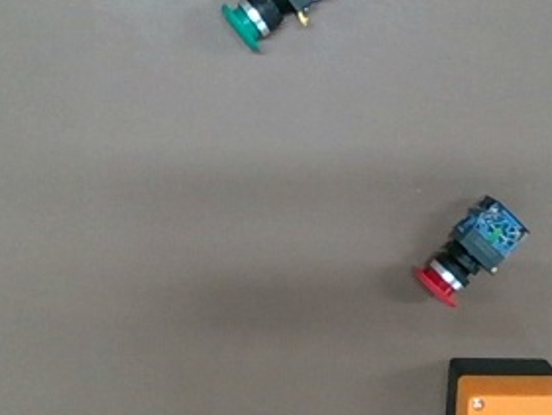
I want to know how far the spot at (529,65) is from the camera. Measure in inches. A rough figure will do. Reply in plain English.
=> The spot at (529,65) sits 21 inches from the camera.
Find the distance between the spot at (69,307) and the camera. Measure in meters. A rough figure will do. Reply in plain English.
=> In this image, the depth of the spot at (69,307) is roughly 0.57 meters.
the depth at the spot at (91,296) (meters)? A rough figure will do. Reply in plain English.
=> From the lens, the spot at (91,296) is about 0.57 meters away.
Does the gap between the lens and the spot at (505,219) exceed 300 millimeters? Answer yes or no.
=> yes
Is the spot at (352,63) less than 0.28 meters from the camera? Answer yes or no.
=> no
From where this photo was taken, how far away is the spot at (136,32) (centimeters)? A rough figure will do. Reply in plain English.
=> From where the picture was taken, the spot at (136,32) is about 53 centimeters away.
